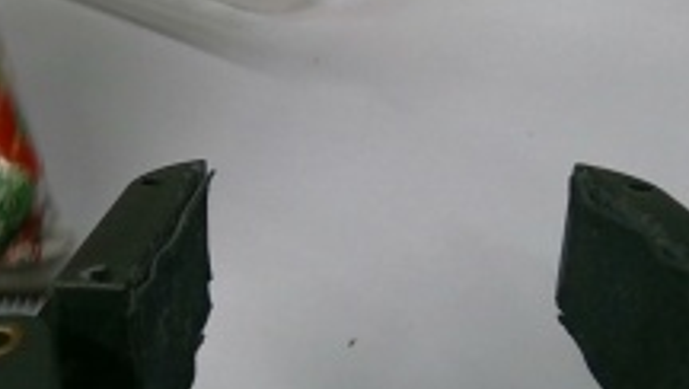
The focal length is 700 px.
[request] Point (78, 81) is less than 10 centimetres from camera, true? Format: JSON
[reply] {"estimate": false}
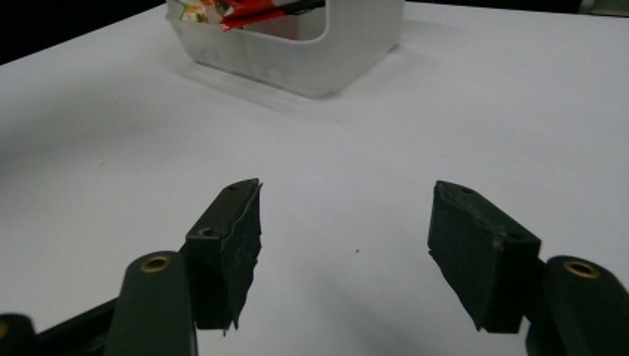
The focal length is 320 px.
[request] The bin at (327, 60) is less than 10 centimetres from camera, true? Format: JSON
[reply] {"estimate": false}
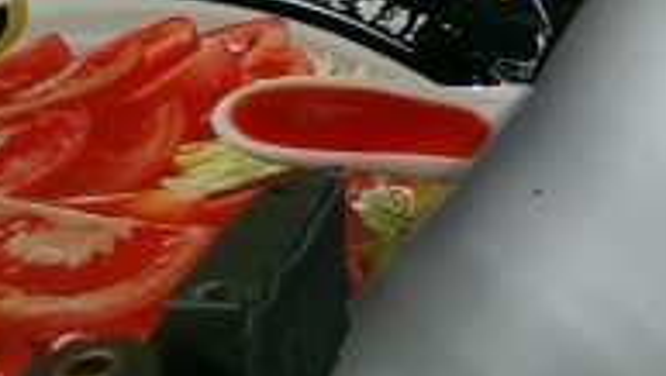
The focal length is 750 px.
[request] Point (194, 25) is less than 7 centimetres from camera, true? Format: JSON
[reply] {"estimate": false}
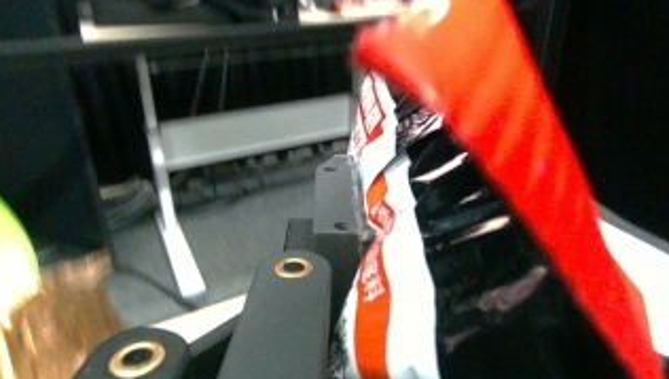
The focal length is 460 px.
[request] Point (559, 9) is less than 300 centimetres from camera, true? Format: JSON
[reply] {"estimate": true}
